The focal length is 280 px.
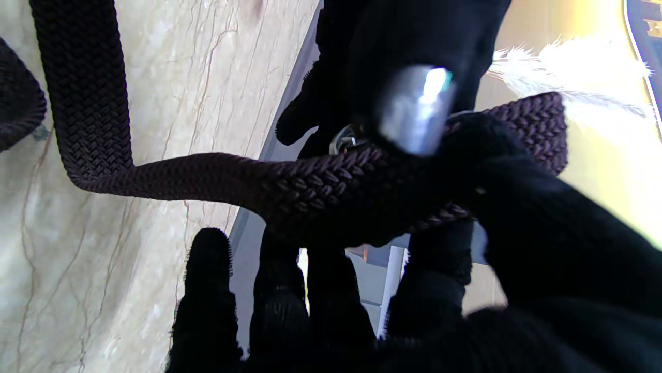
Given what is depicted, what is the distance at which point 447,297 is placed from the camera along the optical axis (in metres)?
0.094

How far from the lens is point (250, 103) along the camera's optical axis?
398 millimetres

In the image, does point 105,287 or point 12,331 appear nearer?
point 12,331

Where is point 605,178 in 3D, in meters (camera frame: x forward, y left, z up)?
(0.420, -0.415, 0.011)

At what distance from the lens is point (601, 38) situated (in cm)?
54.4

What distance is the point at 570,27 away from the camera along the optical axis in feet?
1.841

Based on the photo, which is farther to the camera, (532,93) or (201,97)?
(532,93)

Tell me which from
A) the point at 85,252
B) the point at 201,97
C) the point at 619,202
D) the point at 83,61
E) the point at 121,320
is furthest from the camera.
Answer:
the point at 619,202

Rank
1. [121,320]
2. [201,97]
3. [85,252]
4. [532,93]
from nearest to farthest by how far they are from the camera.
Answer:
[85,252]
[121,320]
[201,97]
[532,93]

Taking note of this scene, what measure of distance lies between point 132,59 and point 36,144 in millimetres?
80

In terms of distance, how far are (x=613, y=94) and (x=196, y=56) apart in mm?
660

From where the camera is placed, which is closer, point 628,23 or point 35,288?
point 35,288

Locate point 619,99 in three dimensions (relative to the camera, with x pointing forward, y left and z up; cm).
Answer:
(48.1, -50.2, 15.1)

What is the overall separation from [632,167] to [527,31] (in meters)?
0.322

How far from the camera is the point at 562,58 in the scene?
1.730 feet

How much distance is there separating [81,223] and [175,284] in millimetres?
157

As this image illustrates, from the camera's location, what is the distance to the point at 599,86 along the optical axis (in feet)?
1.622

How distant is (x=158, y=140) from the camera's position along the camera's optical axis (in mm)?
230

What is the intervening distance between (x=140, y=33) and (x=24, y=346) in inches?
7.96

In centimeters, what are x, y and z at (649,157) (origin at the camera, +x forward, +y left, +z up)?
(42.9, -49.7, 4.5)

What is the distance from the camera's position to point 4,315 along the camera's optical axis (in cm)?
14.3

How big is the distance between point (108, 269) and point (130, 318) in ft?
0.216

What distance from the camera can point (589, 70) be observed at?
51.1cm
